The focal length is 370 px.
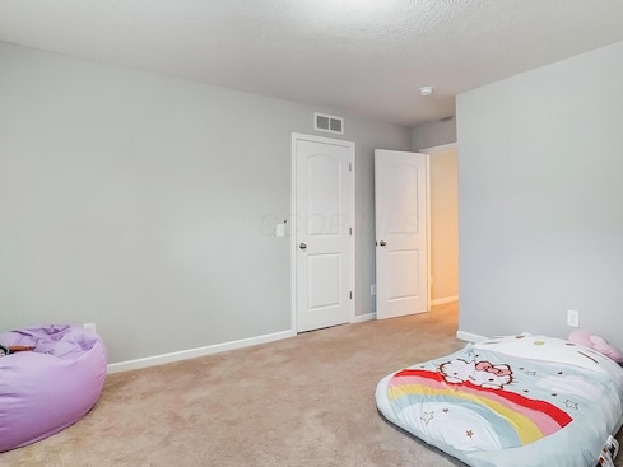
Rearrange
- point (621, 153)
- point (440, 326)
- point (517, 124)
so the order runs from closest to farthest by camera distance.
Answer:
point (621, 153)
point (517, 124)
point (440, 326)

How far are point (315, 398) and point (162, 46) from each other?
8.87 ft

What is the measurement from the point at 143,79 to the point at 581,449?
379 cm

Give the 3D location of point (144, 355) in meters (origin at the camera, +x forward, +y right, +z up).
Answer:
(3.25, -1.37, -1.01)

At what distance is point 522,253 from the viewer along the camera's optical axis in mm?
3132

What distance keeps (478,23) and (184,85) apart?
2456mm

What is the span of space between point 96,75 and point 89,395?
2.33 meters

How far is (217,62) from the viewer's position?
3027 mm

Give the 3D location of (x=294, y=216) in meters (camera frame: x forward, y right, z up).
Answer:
(3.99, -0.16, 0.18)

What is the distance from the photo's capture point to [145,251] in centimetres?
325

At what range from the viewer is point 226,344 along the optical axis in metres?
3.60

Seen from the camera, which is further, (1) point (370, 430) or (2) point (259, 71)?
(2) point (259, 71)

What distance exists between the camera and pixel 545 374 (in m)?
2.19

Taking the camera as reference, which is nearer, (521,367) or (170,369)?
(521,367)

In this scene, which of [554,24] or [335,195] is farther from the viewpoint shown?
[335,195]

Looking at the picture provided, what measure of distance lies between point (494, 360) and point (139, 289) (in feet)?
9.20

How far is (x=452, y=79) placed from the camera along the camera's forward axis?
323 cm

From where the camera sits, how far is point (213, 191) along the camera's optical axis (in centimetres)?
355

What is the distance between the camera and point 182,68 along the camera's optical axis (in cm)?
314

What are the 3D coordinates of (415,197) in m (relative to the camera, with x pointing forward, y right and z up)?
(4.72, 1.36, 0.46)

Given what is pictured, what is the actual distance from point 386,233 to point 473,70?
2.08 meters

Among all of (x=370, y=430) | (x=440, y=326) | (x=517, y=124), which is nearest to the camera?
(x=370, y=430)

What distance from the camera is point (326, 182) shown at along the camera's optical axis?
419cm
